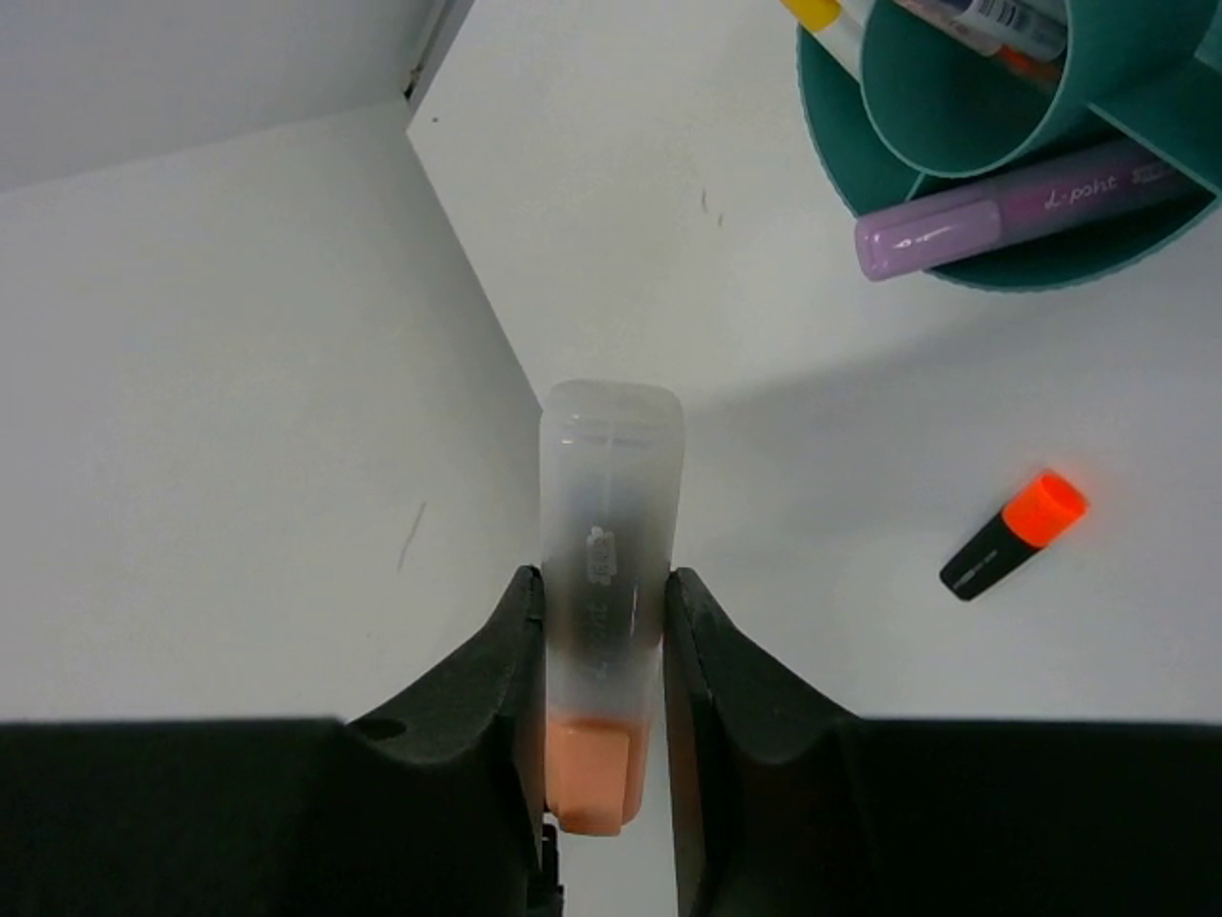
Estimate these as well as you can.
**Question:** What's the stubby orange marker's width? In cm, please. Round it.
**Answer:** 3cm

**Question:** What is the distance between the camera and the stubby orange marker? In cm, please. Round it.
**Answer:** 38cm

